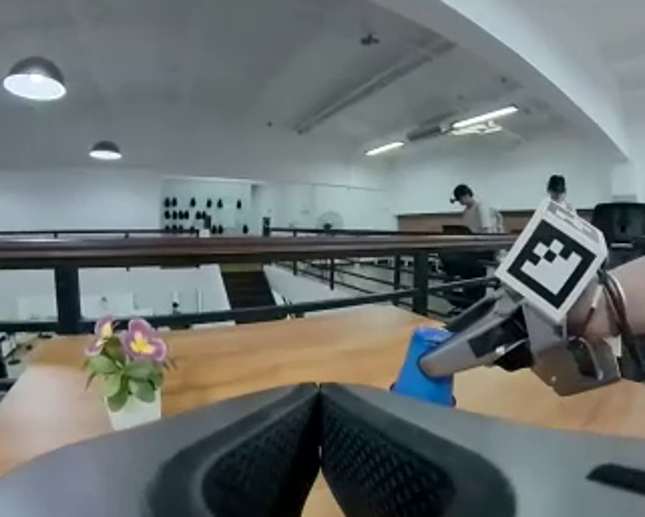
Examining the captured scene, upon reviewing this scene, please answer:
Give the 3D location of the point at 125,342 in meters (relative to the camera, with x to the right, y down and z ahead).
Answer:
(-0.220, 0.098, 0.303)

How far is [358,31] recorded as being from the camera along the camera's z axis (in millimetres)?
2571

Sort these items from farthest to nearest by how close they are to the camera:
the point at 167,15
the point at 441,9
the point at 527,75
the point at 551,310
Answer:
the point at 167,15
the point at 527,75
the point at 441,9
the point at 551,310

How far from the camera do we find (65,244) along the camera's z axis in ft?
2.102

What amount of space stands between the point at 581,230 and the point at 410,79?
397.7 cm

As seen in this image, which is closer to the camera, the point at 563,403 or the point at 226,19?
the point at 563,403

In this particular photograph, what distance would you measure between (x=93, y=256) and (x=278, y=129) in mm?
4511

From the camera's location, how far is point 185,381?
18.82 inches

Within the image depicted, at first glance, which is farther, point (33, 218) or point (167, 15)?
point (33, 218)

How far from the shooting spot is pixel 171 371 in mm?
505

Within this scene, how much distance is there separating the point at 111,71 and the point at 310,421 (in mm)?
4409

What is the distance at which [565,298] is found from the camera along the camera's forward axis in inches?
7.61

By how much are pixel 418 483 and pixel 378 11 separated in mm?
3231

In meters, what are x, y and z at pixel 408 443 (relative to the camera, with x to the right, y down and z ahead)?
(0.021, 0.045, 0.067)

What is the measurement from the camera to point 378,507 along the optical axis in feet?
0.241

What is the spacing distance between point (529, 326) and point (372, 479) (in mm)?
202

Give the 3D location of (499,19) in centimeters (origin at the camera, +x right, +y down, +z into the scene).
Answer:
(95.5, -126.2, 122.0)

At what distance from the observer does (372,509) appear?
7.6 centimetres

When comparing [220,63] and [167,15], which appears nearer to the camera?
[167,15]

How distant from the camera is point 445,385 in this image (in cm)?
28.2

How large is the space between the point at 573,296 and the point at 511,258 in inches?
2.19

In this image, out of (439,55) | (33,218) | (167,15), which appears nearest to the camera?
(167,15)

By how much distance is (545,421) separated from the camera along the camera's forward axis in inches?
14.42
